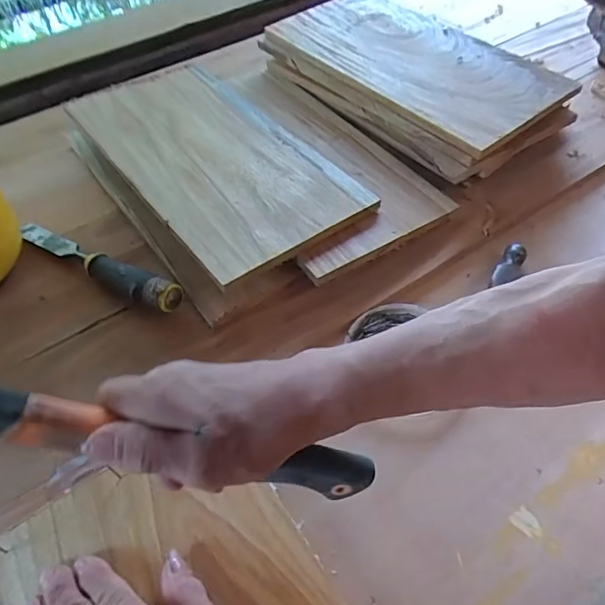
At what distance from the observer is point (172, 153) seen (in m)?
0.60

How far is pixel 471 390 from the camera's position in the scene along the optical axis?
30.1cm

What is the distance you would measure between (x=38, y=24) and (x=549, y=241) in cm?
103.7

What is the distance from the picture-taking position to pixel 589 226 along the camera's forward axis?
1.924 ft

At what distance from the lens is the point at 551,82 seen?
64.2cm

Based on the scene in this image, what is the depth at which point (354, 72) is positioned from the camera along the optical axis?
66.7 centimetres

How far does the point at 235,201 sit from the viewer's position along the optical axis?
53.8 cm

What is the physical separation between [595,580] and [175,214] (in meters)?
0.50

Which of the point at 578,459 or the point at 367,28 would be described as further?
the point at 367,28

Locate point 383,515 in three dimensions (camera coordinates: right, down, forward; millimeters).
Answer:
(69, 180, 405)

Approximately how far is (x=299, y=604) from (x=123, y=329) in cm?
30.8

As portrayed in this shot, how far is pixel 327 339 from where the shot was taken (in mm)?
501

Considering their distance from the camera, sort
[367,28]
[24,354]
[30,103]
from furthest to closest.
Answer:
[30,103]
[367,28]
[24,354]

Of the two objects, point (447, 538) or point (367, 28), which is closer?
point (447, 538)

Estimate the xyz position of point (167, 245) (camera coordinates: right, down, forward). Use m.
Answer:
(-0.153, -0.064, 0.542)

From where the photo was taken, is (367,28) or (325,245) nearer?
(325,245)

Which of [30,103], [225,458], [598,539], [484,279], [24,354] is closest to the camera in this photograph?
[225,458]

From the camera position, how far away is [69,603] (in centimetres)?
34.0

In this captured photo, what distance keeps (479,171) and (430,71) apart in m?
0.18

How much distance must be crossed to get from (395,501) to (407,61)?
570 millimetres

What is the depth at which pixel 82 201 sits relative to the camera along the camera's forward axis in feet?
2.06

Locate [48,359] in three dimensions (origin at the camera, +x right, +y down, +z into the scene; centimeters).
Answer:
(-25.7, 5.7, 48.3)

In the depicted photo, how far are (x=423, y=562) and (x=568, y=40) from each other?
89.9cm
